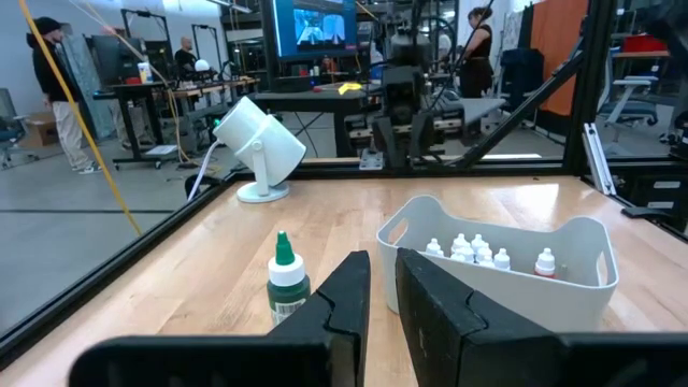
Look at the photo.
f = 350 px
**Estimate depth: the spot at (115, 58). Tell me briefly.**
Maybe 317.1 centimeters.

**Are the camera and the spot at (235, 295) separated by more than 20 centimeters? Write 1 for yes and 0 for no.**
1

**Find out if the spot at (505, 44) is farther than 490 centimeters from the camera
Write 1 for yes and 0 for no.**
0

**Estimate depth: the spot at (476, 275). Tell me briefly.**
Depth: 27.9 centimeters.

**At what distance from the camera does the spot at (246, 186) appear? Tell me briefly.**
70.2 centimeters.

